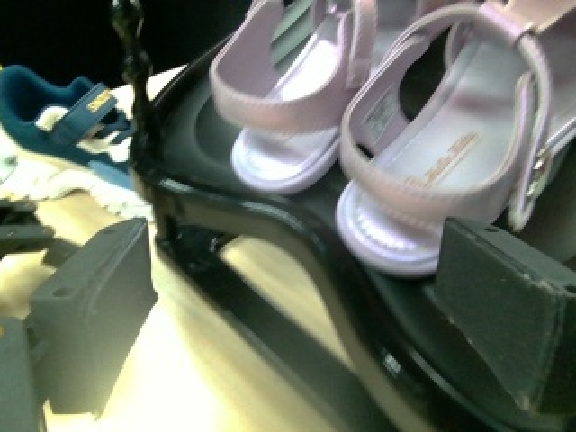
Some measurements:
Pixel [382, 245] closer than 7 cm to the lens? Yes or no? Answer: No
Pixel [188, 159] — depth in cm? Round it. Answer: 22 cm
How far are pixel [492, 116] and pixel [558, 371] from each other in cm? Round it. Answer: 13 cm
Compute the depth of pixel [414, 274] in camera coordinates. Measure in cm. Round it. Answer: 14 cm
